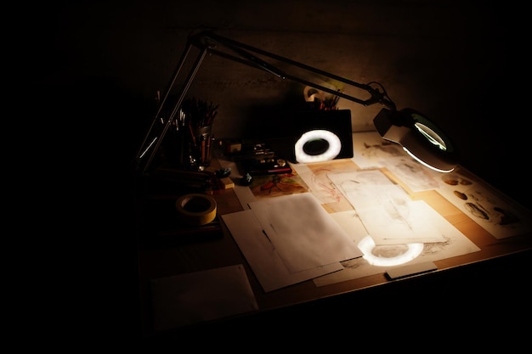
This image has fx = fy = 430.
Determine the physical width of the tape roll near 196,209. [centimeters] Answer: about 10.2 cm
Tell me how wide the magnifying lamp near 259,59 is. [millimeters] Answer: about 220 mm
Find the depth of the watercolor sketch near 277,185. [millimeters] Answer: about 1305 mm
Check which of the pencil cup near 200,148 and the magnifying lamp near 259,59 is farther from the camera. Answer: the pencil cup
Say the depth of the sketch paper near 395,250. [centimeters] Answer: about 109.0 cm
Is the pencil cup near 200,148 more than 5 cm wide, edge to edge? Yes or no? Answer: yes
